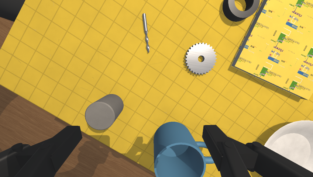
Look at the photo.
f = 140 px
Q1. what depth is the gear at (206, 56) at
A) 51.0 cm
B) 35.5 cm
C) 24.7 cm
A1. C

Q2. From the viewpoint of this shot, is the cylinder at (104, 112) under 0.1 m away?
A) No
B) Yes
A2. A

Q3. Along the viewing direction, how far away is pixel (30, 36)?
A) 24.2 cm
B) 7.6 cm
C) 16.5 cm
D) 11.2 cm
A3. A

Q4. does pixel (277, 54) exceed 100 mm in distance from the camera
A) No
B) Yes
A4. B

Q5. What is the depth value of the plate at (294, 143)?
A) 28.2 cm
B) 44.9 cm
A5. A

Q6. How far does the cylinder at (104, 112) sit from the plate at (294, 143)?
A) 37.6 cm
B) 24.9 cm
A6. A

